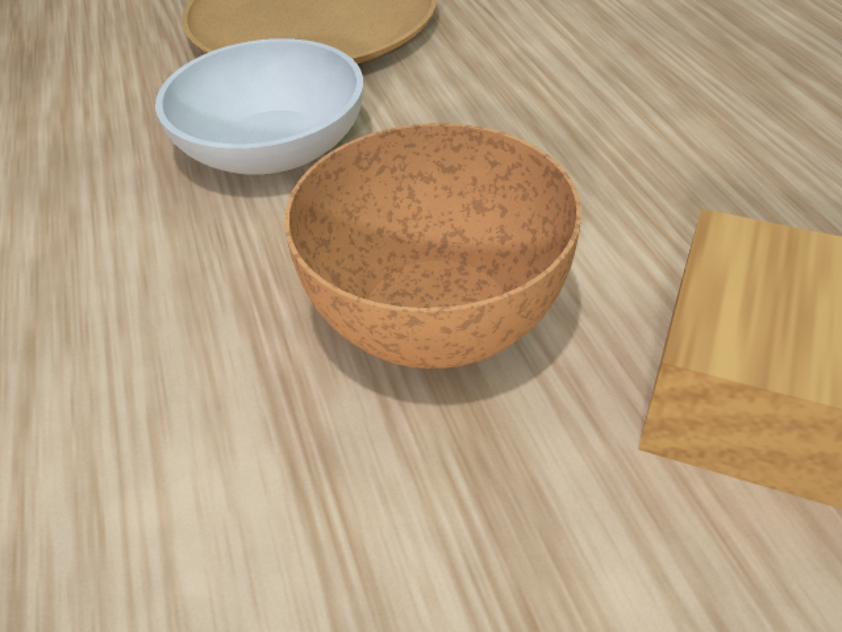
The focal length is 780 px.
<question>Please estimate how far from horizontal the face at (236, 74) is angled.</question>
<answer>60°</answer>
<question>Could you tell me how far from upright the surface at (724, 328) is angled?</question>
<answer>90°</answer>
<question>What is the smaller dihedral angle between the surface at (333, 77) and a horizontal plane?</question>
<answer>62°</answer>
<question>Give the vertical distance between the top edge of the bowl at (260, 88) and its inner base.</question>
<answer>27mm</answer>
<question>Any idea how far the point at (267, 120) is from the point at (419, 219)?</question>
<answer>122mm</answer>
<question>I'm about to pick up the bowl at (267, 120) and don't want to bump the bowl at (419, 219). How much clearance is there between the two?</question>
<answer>45mm</answer>
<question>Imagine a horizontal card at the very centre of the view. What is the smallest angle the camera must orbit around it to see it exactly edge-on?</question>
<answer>47°</answer>
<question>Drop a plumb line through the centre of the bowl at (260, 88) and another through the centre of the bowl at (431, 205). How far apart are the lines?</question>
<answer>140mm</answer>
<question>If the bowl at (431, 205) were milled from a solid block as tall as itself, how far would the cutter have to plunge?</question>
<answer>49mm</answer>
